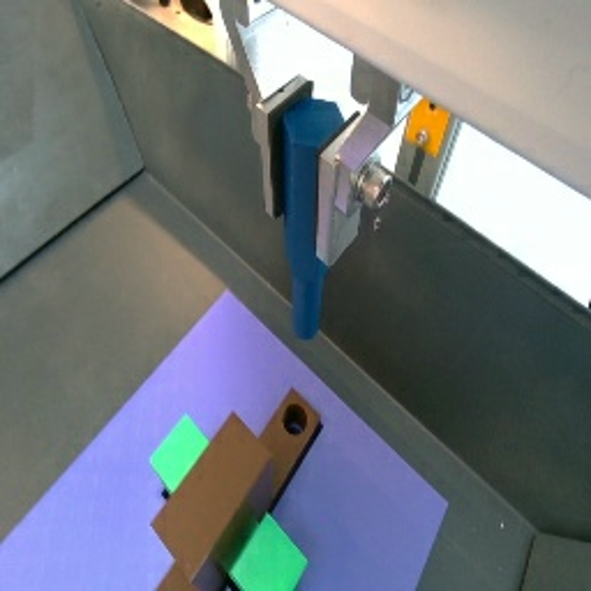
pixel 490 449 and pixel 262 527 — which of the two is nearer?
pixel 262 527

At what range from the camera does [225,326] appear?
0.326m

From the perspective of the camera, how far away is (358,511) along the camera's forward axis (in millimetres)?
259

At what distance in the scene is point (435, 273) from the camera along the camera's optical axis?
0.295m

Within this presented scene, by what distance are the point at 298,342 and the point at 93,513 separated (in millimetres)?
214

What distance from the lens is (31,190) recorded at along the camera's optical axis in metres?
0.418

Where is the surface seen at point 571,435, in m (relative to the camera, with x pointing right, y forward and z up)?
(0.212, 0.268, -0.079)

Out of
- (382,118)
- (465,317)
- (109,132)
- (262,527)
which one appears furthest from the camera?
(109,132)

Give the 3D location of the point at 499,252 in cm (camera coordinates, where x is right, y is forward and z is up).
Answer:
(15.4, 26.0, 2.3)

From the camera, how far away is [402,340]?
1.093 ft

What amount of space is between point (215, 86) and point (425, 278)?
24.6 centimetres

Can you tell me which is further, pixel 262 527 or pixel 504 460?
pixel 504 460

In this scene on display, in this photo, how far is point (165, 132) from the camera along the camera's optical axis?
44.0cm

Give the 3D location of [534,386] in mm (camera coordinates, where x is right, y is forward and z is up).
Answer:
(188, 274, -53)

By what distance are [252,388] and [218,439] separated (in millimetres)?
101

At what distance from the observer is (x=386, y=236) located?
0.311 meters

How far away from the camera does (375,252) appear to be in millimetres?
323

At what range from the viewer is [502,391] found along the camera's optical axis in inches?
11.45

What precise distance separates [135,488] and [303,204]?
0.707ft

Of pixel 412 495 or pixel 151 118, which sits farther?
pixel 151 118

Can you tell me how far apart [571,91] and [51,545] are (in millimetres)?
314

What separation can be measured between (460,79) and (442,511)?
0.847 ft

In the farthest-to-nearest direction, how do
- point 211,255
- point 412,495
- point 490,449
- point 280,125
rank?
point 211,255 → point 490,449 → point 412,495 → point 280,125
